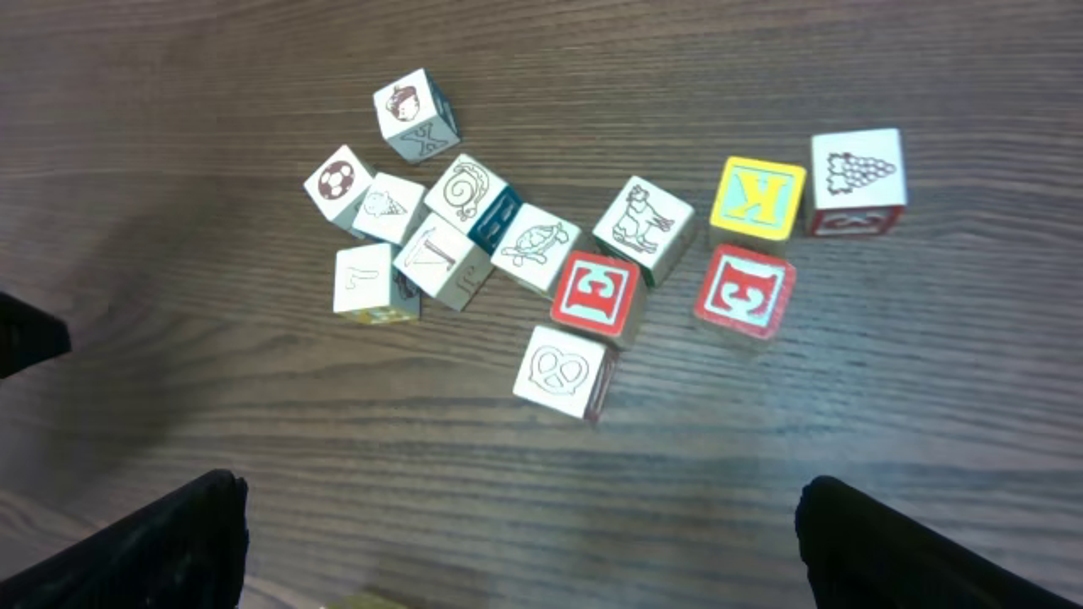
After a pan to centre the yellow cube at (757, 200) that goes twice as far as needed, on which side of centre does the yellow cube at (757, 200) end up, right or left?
left

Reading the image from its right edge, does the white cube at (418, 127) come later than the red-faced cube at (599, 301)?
yes

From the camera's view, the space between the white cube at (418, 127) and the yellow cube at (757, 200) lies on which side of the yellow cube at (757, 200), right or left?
left

